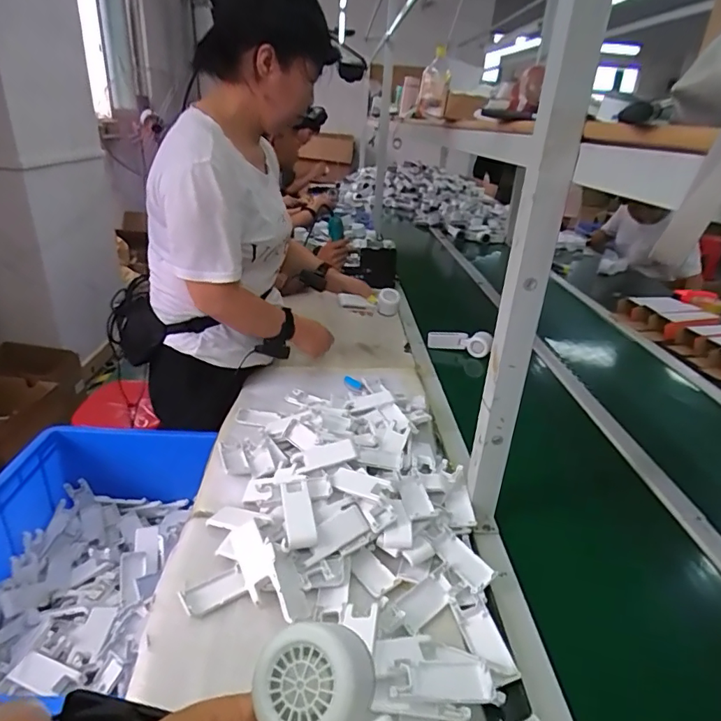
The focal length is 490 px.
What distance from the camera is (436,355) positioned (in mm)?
1290

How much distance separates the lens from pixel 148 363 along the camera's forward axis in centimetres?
106.1

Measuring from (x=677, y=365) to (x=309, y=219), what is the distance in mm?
1547

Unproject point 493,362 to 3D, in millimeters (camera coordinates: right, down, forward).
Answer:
(176, 2, 640)

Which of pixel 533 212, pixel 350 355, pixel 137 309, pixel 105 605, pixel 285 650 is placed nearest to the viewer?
pixel 285 650

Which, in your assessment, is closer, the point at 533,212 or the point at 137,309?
the point at 533,212

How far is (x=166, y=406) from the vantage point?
1.11 metres

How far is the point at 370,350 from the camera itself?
4.068 ft

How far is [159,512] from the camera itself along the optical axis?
99.3 cm

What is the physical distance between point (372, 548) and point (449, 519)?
11.9 centimetres

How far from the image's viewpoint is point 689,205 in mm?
342

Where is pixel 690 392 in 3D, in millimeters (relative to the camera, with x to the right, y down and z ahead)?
(859, 83, 1263)

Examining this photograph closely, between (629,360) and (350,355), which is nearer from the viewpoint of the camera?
(350,355)

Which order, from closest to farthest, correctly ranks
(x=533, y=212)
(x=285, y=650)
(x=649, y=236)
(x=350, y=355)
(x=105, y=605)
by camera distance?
1. (x=285, y=650)
2. (x=533, y=212)
3. (x=105, y=605)
4. (x=350, y=355)
5. (x=649, y=236)

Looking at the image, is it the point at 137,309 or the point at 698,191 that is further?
the point at 137,309

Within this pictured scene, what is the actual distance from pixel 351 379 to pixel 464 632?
600 mm

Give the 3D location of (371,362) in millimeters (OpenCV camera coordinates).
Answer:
(27, 6, 1226)

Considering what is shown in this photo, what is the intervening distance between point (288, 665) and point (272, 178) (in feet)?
3.06

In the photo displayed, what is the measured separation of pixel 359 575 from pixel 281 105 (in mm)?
787

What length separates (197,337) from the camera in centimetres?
97.4

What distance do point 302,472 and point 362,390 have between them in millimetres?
340

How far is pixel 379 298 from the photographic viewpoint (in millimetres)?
1243

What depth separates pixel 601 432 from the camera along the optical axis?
0.94 m
